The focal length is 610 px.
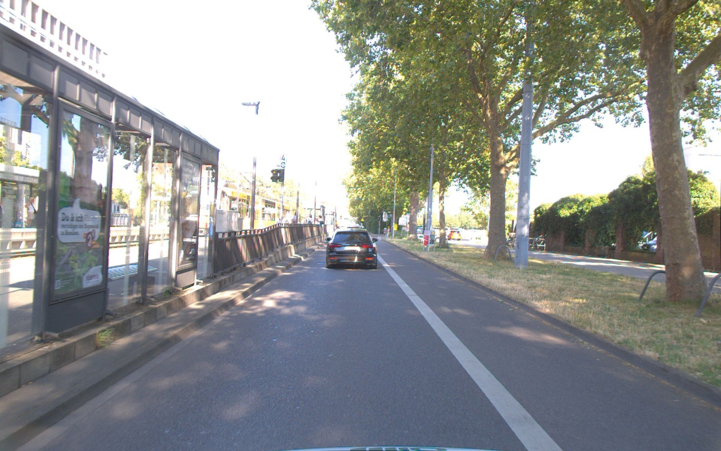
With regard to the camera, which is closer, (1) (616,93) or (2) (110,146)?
(2) (110,146)

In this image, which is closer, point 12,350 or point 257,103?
point 12,350

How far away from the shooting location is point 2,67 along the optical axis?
4809mm

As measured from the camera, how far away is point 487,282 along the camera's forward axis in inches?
601

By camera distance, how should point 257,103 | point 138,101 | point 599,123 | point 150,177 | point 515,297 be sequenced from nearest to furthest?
1. point 138,101
2. point 150,177
3. point 515,297
4. point 257,103
5. point 599,123

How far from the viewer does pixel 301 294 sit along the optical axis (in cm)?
1337

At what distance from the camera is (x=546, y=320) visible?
10073 millimetres

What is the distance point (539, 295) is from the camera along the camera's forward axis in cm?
1278

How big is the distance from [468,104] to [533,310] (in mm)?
22844

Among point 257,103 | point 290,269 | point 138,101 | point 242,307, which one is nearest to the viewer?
point 138,101

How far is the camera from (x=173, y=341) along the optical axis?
7.56 meters

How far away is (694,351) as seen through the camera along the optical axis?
712 cm

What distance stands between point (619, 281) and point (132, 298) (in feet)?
45.1

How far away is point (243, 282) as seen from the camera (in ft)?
46.5

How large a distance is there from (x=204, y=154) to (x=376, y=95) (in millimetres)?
20169

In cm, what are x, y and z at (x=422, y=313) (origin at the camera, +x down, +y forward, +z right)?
(150, 1049, 98)

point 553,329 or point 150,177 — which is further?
point 553,329

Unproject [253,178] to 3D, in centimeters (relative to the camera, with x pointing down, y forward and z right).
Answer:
(-124, 1828, -340)

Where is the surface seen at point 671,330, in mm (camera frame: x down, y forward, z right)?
(1465, 8613, 4332)

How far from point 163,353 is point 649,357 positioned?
217 inches

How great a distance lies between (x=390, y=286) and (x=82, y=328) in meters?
9.45

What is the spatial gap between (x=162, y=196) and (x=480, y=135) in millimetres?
26497

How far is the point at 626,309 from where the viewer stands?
10613mm
